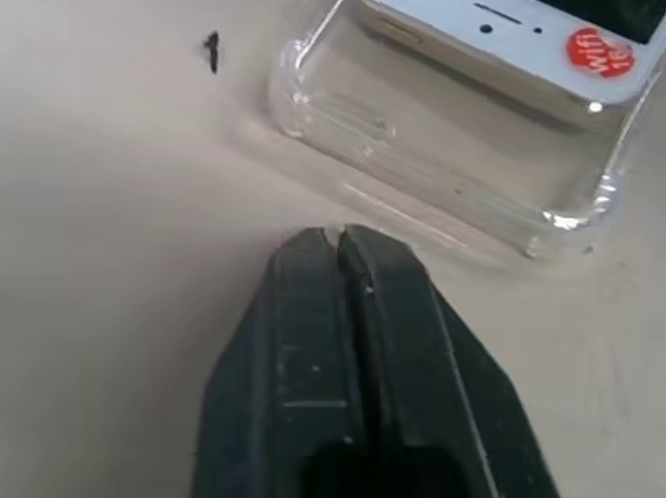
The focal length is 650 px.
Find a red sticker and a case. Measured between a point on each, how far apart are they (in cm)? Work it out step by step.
Red sticker: pixel (595, 54), depth ≈ 10.8 cm
Case: pixel (455, 152), depth ≈ 11.1 cm
Difference in the image plane ≈ 2.8 cm
Depth difference = 11.1 - 10.8 = 0.3 cm
Total distance = sqrt(difference in the image plane^2 + depth difference^2) = sqrt(2.8^2 + 0.3^2) = 2.8 cm
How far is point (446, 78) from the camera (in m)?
0.117
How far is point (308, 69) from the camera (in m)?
0.118
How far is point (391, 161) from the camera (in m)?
0.110
